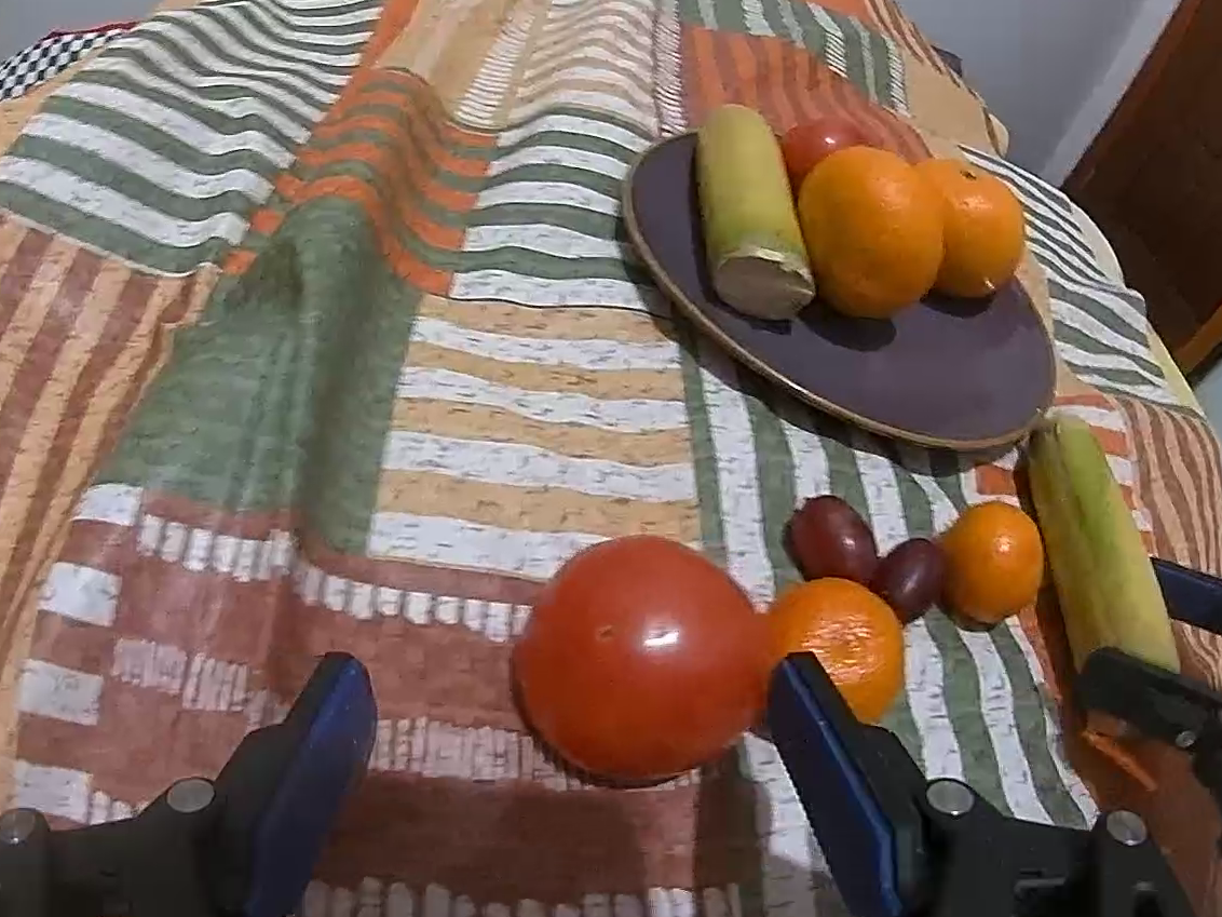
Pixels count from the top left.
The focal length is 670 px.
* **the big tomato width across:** 4.9 centimetres
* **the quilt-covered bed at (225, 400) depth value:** 15.1 centimetres
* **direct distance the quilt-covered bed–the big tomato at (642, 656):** 11.9 centimetres
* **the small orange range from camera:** 13.1 centimetres
